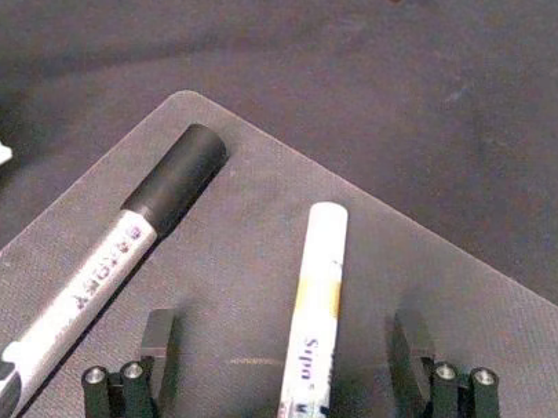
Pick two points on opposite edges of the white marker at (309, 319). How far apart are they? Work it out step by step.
Real span ≈ 1.5 cm
Edges: (293, 317), (338, 323)
Apparent span = sqrt((338 - 293)^2 + (323 - 317)^2) = 45 px
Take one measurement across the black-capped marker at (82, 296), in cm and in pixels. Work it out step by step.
Real span ≈ 1.5 cm
Edges: (67, 284), (101, 312)
Apparent span = sqrt((101 - 67)^2 + (312 - 284)^2) = 44 px
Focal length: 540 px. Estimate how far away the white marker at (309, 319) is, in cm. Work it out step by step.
Distance = focal length * real span / apparent span = 540 * 1.5 / 45 = 18.0 cm
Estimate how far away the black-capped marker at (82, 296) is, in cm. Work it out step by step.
Distance = focal length * real span / apparent span = 540 * 1.5 / 44 = 18.4 cm
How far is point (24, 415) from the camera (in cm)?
17.2
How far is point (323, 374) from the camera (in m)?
0.167
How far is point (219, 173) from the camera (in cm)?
22.7
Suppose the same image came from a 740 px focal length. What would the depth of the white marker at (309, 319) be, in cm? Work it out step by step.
Distance = focal length * real span / apparent span = 740 * 1.5 / 45 = 24.7 cm
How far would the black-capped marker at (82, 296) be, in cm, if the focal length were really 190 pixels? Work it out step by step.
Distance = focal length * real span / apparent span = 190 * 1.5 / 44 = 6.5 cm
